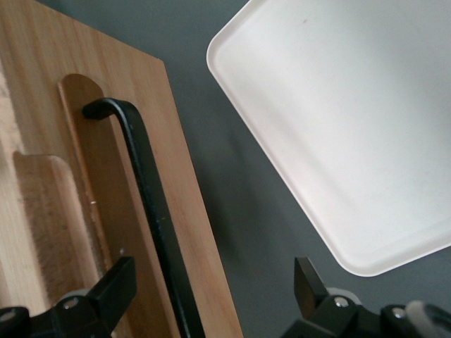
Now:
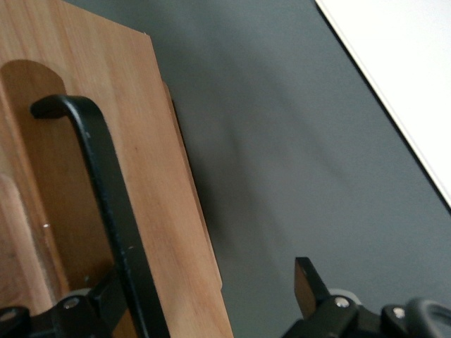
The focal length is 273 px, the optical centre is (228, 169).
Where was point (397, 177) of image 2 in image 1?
[273, 206]
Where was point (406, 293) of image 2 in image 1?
[291, 304]
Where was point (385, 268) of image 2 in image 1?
[273, 283]
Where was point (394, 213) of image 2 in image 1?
[274, 236]
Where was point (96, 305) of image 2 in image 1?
on the gripper
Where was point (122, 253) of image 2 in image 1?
on the gripper
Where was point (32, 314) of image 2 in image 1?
on the gripper
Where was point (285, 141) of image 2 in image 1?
hidden
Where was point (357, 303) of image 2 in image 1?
on the gripper
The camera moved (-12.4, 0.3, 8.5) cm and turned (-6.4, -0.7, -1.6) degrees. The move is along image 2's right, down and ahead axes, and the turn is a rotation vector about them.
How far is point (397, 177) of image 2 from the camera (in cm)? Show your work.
Same point in image 1: (273, 206)
Lens distortion: small
Corrected for the turn = (273, 206) rotated by (6.4, 0.7, 1.6) degrees = (275, 177)
Parallax in x = 275 − 397 = -122 px
Pixels from centre = 275 − 228 = 47 px
Depth = (focal length × move right − pixels from centre × move ahead) / parallax = (273 × (-12.4) − 47 × 8.5) / (-122) = (-3385.2 − 399.5) / (-122) = -3784.7 / (-122) = 31.0 cm
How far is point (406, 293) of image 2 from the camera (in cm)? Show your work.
Same point in image 1: (291, 304)
Lens distortion: small
Corrected for the turn = (291, 304) rotated by (6.4, 0.7, 1.6) degrees = (288, 270)
Parallax in x = 288 − 406 = -118 px
Pixels from centre = 288 − 228 = 60 px
Depth = (focal length × move right − pixels from centre × move ahead) / parallax = (273 × (-12.4) − 60 × 8.5) / (-118) = (-3385.2 − 510) / (-118) = -3895.2 / (-118) = 33.0 cm
